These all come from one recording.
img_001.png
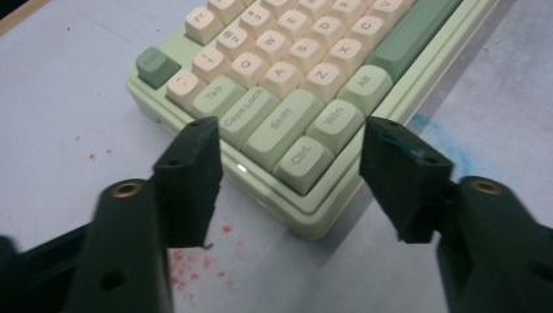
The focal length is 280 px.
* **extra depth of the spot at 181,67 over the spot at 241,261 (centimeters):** 3
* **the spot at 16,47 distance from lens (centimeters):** 27
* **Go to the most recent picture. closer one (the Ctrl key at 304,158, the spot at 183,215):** spot at 183,215
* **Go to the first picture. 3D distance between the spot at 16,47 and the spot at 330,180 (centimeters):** 33
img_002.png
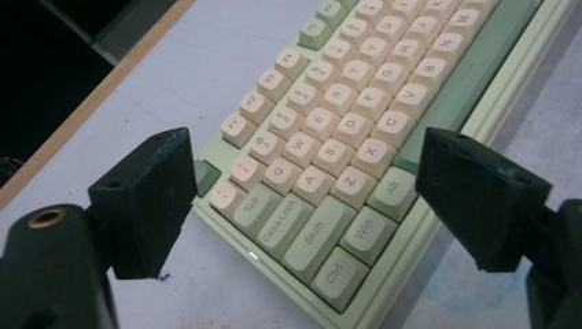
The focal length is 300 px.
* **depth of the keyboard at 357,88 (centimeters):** 17
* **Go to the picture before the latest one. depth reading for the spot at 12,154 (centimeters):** 20
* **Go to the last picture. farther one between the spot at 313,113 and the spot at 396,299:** spot at 313,113
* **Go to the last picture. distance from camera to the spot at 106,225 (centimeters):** 7
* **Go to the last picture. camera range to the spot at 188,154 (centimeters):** 10
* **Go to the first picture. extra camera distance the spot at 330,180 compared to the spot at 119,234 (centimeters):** 6
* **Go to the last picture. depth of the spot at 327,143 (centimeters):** 16
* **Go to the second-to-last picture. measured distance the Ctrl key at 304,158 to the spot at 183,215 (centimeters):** 6
